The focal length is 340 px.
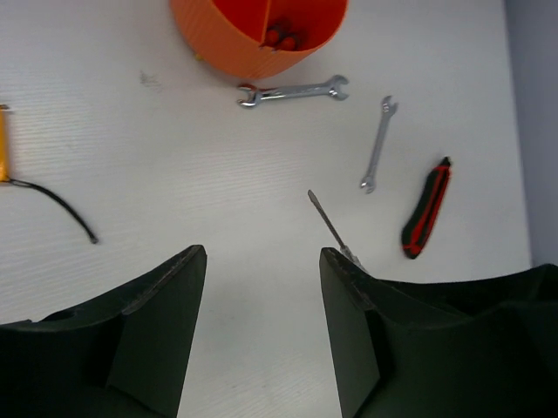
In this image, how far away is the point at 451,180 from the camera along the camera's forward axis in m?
0.516

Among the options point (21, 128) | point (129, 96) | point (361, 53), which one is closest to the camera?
point (21, 128)

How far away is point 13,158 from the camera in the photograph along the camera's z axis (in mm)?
264

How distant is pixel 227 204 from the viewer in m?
0.348

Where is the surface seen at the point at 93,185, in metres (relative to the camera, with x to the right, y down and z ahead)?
(-0.156, -0.024, 0.291)

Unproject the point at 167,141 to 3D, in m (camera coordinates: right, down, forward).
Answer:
(-0.101, -0.069, 0.320)

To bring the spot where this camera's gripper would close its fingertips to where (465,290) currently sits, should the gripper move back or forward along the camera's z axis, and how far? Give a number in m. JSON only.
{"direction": "forward", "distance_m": 0.044}

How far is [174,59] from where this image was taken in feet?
1.055

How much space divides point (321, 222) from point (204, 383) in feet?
0.699

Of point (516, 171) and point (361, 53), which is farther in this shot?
point (516, 171)

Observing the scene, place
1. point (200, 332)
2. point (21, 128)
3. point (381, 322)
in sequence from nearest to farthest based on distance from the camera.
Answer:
point (381, 322) < point (21, 128) < point (200, 332)

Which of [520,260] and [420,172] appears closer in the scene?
[420,172]

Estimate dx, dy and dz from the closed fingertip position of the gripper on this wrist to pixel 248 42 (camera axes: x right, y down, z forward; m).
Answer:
(-0.015, -0.149, 0.111)

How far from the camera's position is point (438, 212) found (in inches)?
18.95

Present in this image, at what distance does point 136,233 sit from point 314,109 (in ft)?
0.782

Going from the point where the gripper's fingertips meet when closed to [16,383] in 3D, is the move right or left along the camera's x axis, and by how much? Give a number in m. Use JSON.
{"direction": "left", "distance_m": 0.031}

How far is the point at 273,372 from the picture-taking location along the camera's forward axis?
1.230ft

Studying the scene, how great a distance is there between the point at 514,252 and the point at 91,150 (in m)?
0.677

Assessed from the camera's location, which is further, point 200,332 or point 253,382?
point 253,382

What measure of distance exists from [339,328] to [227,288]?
251mm

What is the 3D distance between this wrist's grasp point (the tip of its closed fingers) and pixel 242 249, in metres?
0.210

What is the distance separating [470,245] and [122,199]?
1.677 feet

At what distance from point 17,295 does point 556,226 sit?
0.818 metres

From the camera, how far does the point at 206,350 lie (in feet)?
1.112

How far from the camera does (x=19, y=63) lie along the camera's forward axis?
10.45 inches

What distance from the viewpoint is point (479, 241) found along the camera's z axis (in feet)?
1.815

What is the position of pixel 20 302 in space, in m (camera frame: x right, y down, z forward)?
(-0.203, 0.070, 0.267)
